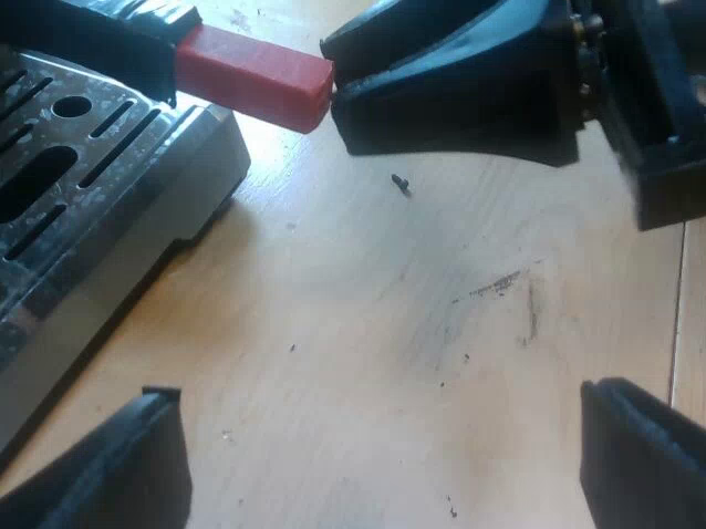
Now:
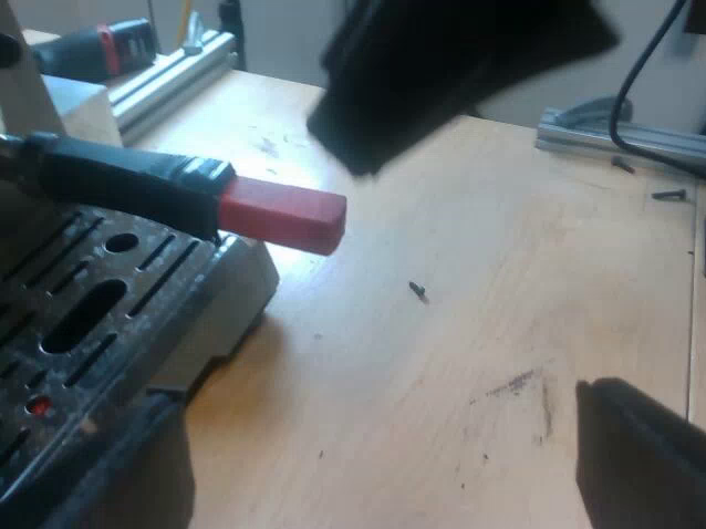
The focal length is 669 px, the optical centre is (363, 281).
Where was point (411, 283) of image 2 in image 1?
[393, 176]
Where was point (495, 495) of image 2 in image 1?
[475, 395]
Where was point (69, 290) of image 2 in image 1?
[11, 155]
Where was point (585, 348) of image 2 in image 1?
[575, 250]
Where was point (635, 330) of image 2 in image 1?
[627, 234]
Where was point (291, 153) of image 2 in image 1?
[265, 27]
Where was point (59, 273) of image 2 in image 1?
[0, 136]
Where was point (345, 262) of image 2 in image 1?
[323, 150]
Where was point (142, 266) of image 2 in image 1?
[94, 133]
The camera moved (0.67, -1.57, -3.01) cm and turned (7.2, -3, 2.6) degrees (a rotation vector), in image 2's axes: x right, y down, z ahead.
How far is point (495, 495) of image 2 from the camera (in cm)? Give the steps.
Same point in image 1: (475, 395)
Lens distortion: small
With the camera's turn undone = (475, 395) rotated by (-7.2, 3, -2.6) degrees = (523, 479)
Parallax in x = 523 - 495 = 28 px
Pixels from centre = 523 - 363 = 160 px
Depth = (focal length × move right - pixels from centre × move ahead) / parallax = (669 × 0.67 - 160 × (-3.01)) / 28 = (448.23 - (-481.6)) / 28 = 929.83 / 28 = 33.2 cm
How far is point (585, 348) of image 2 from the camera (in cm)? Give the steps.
Same point in image 1: (575, 250)
Lens distortion: small
With the camera's turn undone = (575, 250) rotated by (-7.2, 3, -2.6) degrees = (615, 324)
Parallax in x = 615 - 585 = 30 px
Pixels from centre = 615 - 363 = 252 px
Depth = (focal length × move right - pixels from centre × move ahead) / parallax = (669 × 0.67 - 252 × (-3.01)) / 30 = (448.23 - (-758.52)) / 30 = 1206.75 / 30 = 40.2 cm
